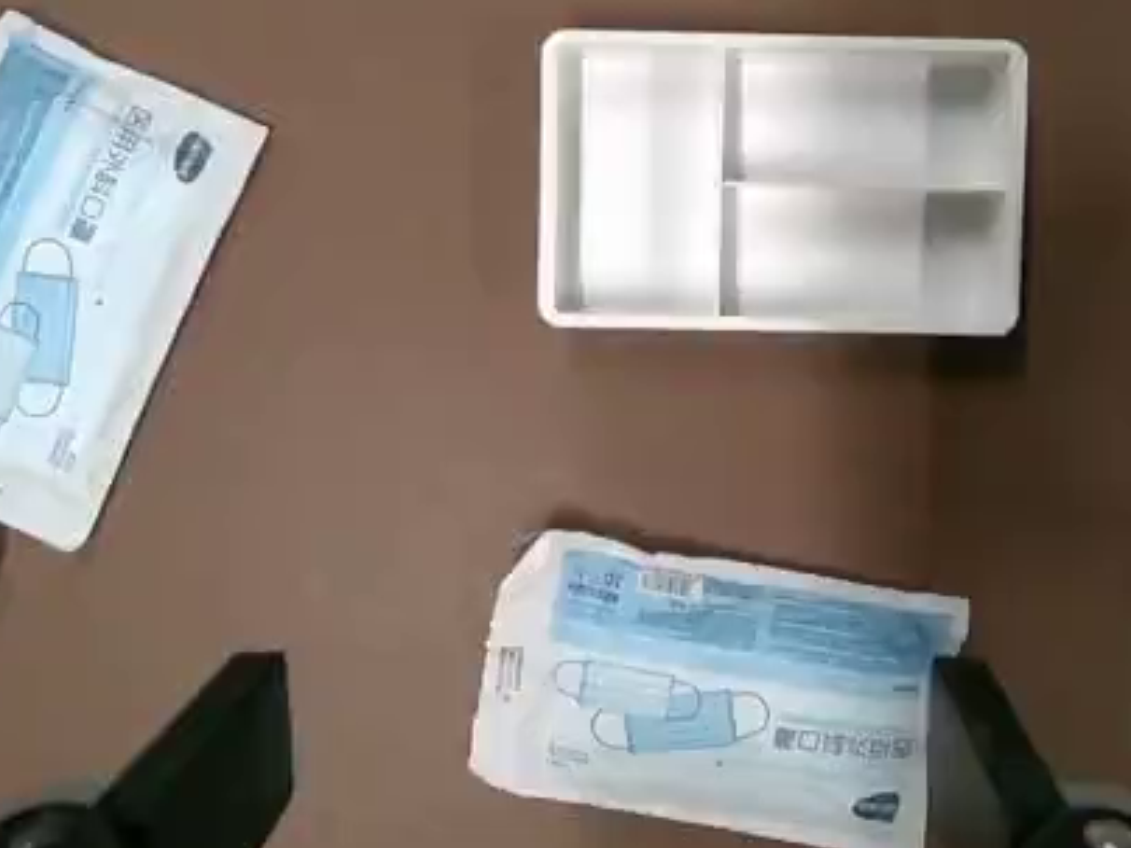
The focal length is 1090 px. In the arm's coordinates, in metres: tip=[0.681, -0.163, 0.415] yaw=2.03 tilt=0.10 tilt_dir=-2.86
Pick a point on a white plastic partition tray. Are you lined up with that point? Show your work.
White plastic partition tray: at (734, 180)
Going straight down, the gripper lands at: (657, 395)
Error right in the picture ~ 0.041 m
Error up in the picture ~ 0.112 m
Picture right, in the arm's axes = (cos(yaw), sin(yaw)) = (cos(2.03), sin(2.03)) = (-0.443, 0.896)
Picture up, in the arm's axes = (-sin(yaw), cos(yaw)) = (-0.896, -0.443)
Move = error right * picture right + error up * picture up = 0.041 * (-0.443, 0.896) + 0.112 * (-0.896, -0.443) = (-0.119, -0.013) m
Goal = tip + move = (0.681, -0.163) + (-0.119, -0.013) = (0.562, -0.176) m
Length of the move = sqrt((-0.119)**2 + (-0.013)**2) = 0.120 m
Lined up (within 0.02 m)? 0.120 >= 0.02, so no
